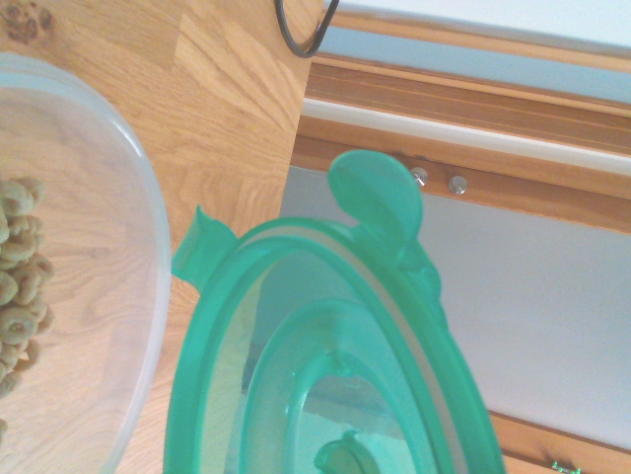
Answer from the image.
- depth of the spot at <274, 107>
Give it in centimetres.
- 50.4 cm.
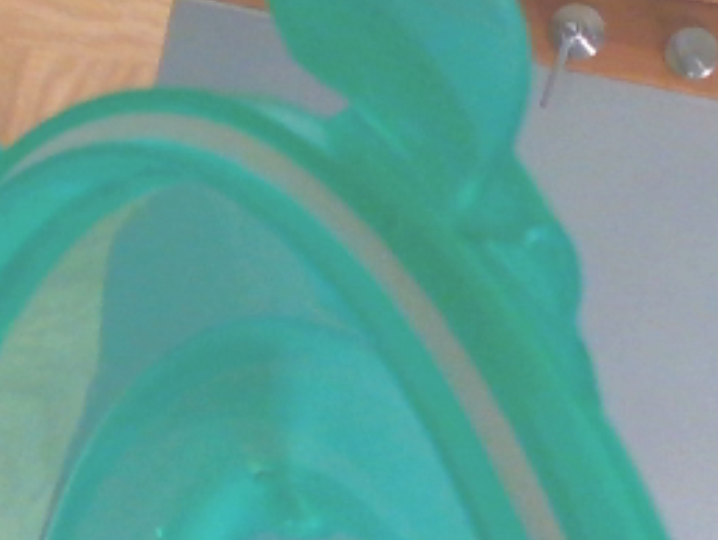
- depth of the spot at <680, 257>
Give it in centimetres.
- 213.8 cm.
